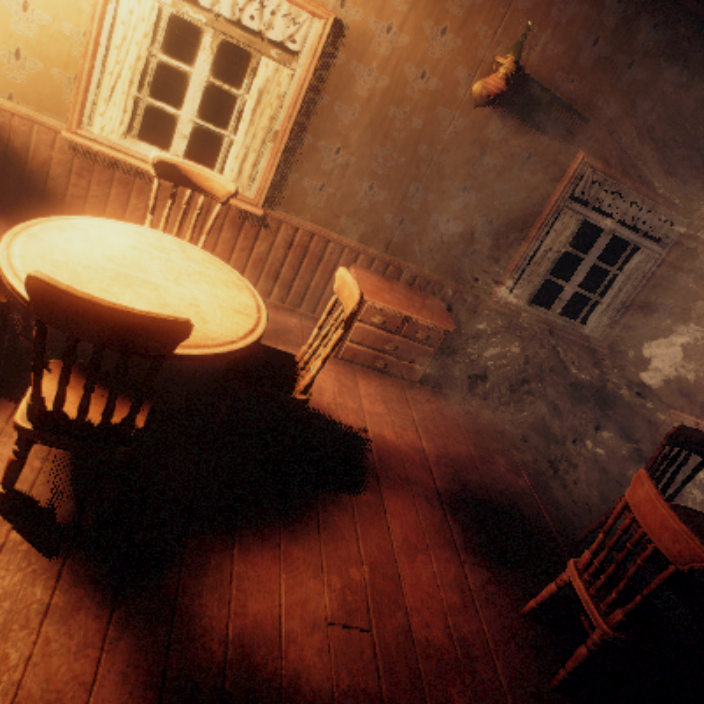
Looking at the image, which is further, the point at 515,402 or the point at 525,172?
the point at 515,402

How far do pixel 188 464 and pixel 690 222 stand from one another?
17.1 feet

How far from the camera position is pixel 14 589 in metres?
2.34

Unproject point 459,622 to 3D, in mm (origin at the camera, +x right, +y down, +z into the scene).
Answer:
(616, 1530, 3151)

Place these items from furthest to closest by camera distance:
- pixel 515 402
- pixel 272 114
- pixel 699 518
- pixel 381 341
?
1. pixel 515 402
2. pixel 381 341
3. pixel 272 114
4. pixel 699 518

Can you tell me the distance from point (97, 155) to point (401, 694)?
436cm

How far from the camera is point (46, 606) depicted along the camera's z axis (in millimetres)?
2333

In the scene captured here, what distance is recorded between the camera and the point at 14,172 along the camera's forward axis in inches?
181

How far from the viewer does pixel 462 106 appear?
4.71 meters

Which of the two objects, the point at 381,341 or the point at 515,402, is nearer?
the point at 381,341

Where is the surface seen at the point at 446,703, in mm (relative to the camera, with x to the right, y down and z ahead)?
(468, 1701, 2703)

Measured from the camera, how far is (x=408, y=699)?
8.65ft

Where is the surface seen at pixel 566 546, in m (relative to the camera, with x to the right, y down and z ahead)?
(1.63, 1.47, 4.16)

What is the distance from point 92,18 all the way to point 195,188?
1424 mm

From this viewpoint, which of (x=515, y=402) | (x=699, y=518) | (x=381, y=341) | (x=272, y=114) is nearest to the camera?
(x=699, y=518)

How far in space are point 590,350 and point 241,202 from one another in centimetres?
407

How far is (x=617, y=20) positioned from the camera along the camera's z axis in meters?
4.49

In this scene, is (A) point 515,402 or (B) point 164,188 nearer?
(B) point 164,188

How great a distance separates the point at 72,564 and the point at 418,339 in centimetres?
332

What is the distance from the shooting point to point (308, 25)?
4.23m

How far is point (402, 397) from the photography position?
503 cm

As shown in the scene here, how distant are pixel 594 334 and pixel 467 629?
3946mm

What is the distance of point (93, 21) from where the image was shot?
13.4ft
